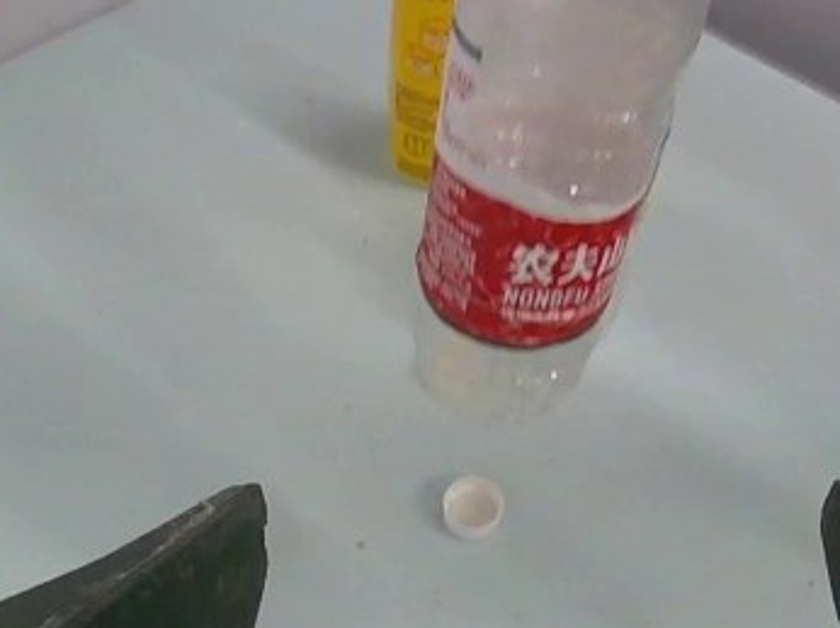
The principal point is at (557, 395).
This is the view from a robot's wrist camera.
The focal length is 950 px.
pos of the bottle relative to cam, x right, y down, z forward, in mm
(-5, -58, 246)

